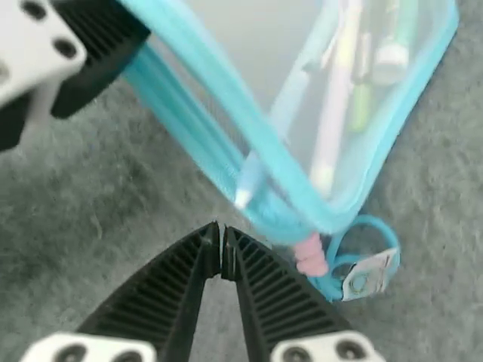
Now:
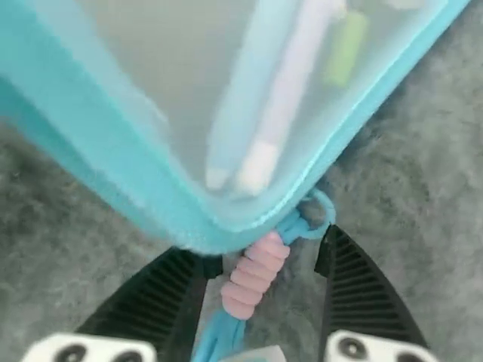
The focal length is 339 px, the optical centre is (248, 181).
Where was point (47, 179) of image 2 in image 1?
[149, 181]
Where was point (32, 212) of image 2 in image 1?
[138, 202]
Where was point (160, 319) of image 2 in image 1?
on the gripper
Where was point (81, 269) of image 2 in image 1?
[165, 241]
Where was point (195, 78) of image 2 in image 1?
hidden
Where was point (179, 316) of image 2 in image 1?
on the gripper
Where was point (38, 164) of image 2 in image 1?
[144, 172]
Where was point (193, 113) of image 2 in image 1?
[245, 146]
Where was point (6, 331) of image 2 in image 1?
[110, 280]
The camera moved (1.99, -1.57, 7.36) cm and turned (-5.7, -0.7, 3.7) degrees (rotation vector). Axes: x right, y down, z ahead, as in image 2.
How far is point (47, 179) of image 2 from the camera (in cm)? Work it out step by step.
Same point in image 1: (149, 181)
Lens distortion: small
Corrected for the turn = (149, 181) rotated by (5.7, 0.7, -3.7) degrees = (152, 154)
Shift in x = 152 - 47 = 105 px
Pixels from centre = 152 - 248 = -96 px
Depth = (focal length * move right - pixels from centre * move ahead) / shift = (339 * 1.99 - (-96) * 7.36) / 105 = (674.61 - (-706.56)) / 105 = 1381.17 / 105 = 13.2 cm
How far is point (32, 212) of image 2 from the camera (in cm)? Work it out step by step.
Same point in image 1: (138, 202)
Lens distortion: small
Corrected for the turn = (138, 202) rotated by (5.7, 0.7, -3.7) degrees = (143, 175)
Shift in x = 143 - 32 = 111 px
Pixels from centre = 143 - 248 = -105 px
Depth = (focal length * move right - pixels from centre * move ahead) / shift = (339 * 1.99 - (-105) * 7.36) / 111 = (674.61 - (-772.8)) / 111 = 1447.41 / 111 = 13.0 cm
